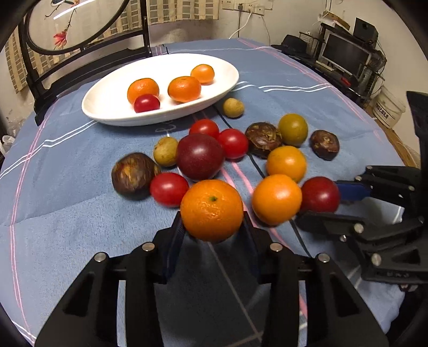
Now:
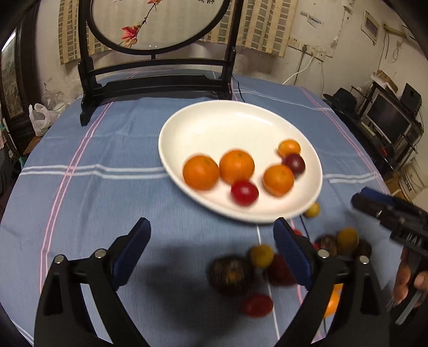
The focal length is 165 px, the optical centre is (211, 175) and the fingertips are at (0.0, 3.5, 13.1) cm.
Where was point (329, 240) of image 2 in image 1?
[259, 126]
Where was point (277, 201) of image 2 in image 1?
[183, 104]
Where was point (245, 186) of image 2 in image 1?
[145, 98]
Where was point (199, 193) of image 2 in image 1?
[111, 120]
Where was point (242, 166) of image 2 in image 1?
[142, 87]
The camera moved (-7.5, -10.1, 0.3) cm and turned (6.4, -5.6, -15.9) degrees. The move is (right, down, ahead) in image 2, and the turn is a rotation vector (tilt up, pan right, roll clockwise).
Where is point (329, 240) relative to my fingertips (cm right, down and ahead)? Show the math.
In image 1: (259, 126)
Lens distortion: too large to triangulate
Estimated depth ~ 16.0 cm
Right of the camera ~ 15.2 cm
Down from the camera ~ 8.4 cm
Offset = (right, down, depth) - fingertips = (15.2, 8.4, 16.0) - (0.0, 3.5, 13.1) = (15.2, 4.9, 2.9) cm
Between the fingers? no
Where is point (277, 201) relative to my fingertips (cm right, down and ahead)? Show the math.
In image 1: (183, 104)
Lens distortion: too large to triangulate
Estimated depth ~ 20.5 cm
Right of the camera ~ 8.8 cm
Down from the camera ~ 3.4 cm
Offset = (right, down, depth) - fingertips = (8.8, 3.4, 20.5) - (0.0, 3.5, 13.1) = (8.8, -0.1, 7.4) cm
Between the fingers? no
